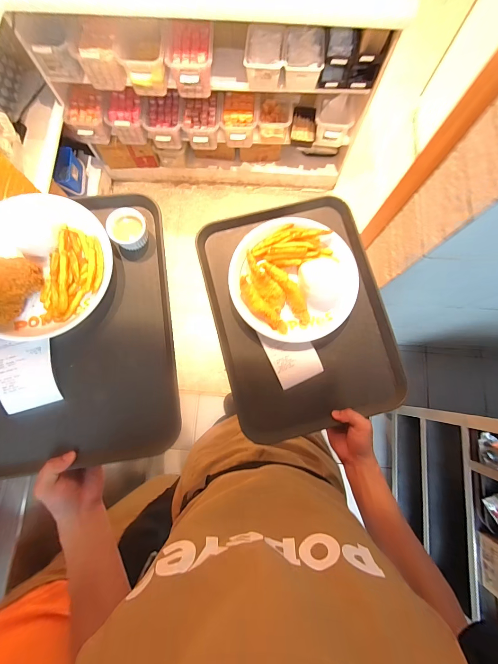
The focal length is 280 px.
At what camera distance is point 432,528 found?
95.5cm

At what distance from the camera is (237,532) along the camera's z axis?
0.304m

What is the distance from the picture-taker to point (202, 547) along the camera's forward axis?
0.282 meters

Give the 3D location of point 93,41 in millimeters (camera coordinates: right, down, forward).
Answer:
(-693, -1296, 1241)

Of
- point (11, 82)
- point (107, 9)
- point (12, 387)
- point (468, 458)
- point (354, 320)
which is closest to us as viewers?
point (12, 387)

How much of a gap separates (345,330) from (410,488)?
0.970 meters

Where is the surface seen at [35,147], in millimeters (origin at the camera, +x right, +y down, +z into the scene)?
(-1102, -953, 1432)

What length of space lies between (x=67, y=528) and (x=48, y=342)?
258 mm

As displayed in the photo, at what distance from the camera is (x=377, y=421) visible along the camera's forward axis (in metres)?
1.370

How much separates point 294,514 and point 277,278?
1.134 feet

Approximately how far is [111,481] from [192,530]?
1.105m

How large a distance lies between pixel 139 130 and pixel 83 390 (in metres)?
1.614

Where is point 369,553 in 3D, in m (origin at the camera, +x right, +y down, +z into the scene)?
(0.120, 0.221, 0.278)

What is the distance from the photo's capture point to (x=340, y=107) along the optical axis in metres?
1.514

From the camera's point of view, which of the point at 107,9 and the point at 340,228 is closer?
the point at 340,228

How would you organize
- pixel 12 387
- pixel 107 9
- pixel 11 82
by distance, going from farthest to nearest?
1. pixel 11 82
2. pixel 107 9
3. pixel 12 387

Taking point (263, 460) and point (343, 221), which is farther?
point (343, 221)

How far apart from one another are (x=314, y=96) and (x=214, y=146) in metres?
0.615

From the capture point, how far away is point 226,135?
1528mm

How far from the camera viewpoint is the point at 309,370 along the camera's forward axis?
0.485m

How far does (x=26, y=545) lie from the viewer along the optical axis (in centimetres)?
53.8

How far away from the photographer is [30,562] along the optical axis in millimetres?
538

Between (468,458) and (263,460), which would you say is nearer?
(263,460)
